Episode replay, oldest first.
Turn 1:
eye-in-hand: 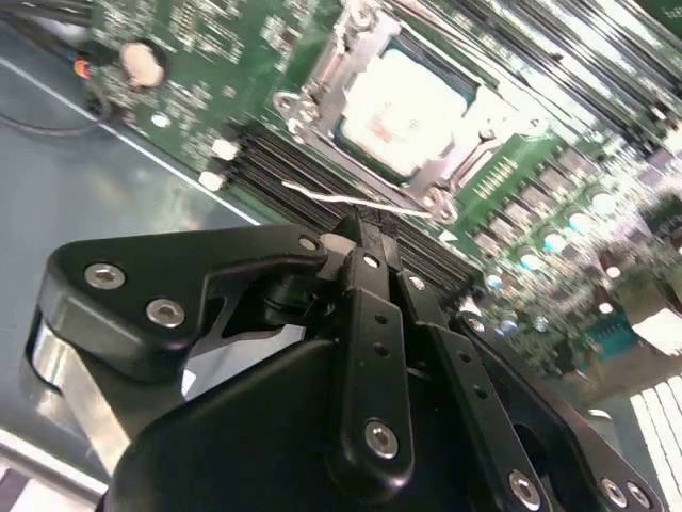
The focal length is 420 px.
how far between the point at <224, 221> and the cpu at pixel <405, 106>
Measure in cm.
10.9
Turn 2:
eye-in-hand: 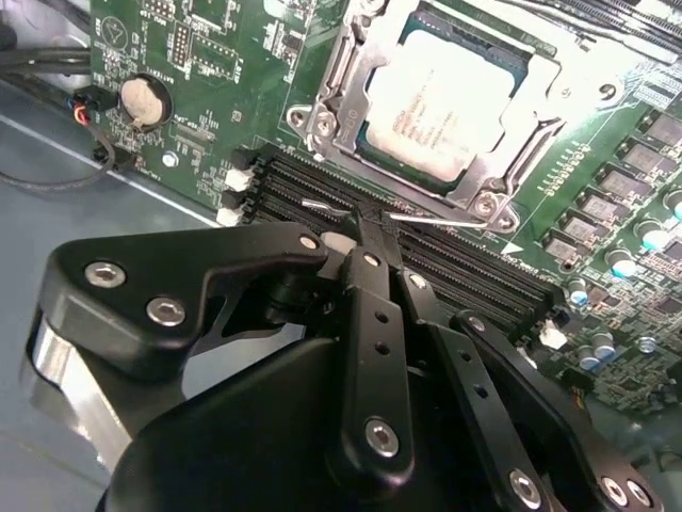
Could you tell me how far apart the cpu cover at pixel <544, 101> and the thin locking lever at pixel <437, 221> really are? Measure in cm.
5.8
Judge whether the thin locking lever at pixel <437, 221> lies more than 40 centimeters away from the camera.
No.
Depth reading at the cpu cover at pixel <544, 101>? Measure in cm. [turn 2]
13.9
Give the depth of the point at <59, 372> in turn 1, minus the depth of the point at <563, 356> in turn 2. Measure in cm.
-12.7
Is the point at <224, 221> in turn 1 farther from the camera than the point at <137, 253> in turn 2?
Yes.
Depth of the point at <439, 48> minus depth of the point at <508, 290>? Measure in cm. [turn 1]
-6.0
